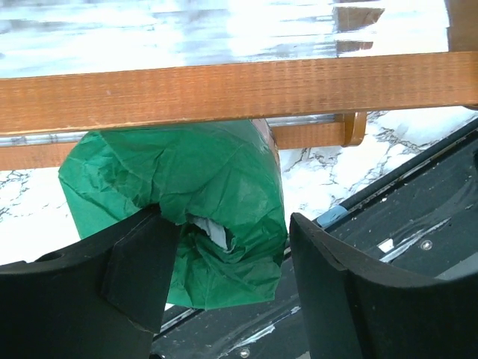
(1) Tell me whether the wooden board seen at (255,90) is left or right of the end effector.
Solution: Right
(2) Figure out the distance from the fingertips to the green roll.
Solution: 3.3 cm
